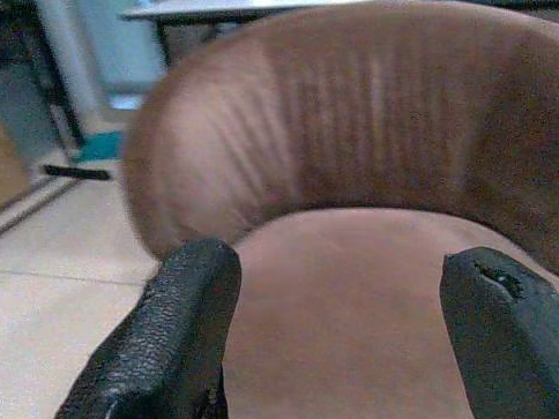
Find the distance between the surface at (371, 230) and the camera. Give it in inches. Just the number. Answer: 33.4
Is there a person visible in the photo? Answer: No, there is no person visible in the photo.
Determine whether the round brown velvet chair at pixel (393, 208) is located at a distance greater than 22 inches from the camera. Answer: Yes
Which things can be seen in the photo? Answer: The photo shows a rounded brown chair, two dark gripper fingers, a light tiled floor, and a pale-topped table in the background.
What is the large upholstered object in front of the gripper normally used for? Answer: It is normally used for sitting.
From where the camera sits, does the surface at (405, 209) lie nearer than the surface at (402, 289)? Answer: No
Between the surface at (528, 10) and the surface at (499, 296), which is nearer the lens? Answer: surface at (499, 296)
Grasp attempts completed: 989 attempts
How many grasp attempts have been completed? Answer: A total of 989 attempts have been completed.
